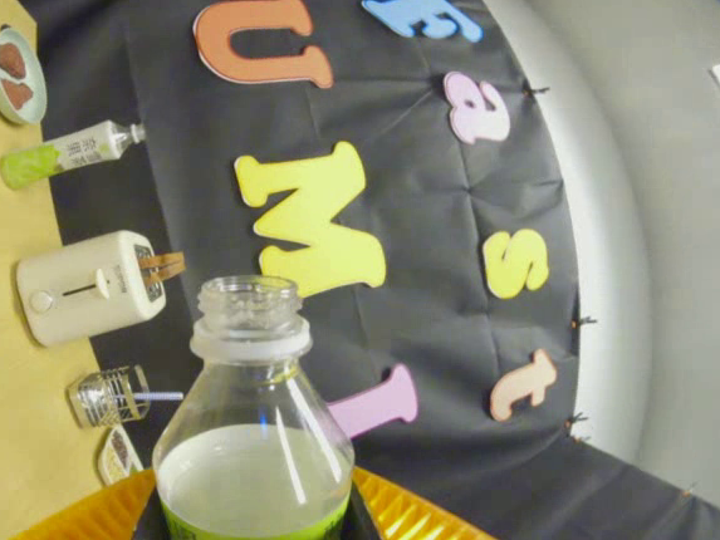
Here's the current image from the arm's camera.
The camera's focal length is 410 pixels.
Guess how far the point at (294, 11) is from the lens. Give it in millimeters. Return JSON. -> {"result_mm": 777}
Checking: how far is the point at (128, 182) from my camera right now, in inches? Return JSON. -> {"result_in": 25.8}
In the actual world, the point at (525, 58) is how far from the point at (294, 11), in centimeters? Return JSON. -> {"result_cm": 88.0}
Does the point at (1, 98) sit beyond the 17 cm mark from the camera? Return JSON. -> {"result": true}
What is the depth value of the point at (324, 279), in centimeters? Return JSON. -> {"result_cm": 85.8}
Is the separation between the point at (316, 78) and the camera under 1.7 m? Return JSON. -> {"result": true}
